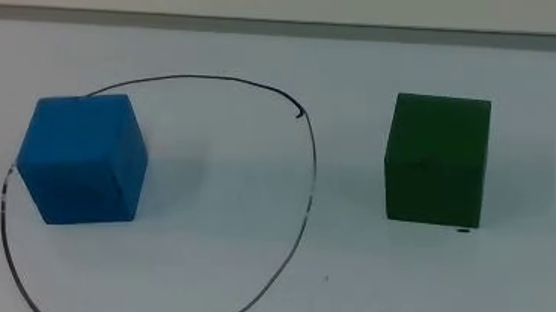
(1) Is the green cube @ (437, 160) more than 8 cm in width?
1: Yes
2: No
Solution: 2
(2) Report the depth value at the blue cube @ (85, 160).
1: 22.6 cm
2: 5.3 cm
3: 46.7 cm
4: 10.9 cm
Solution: 3
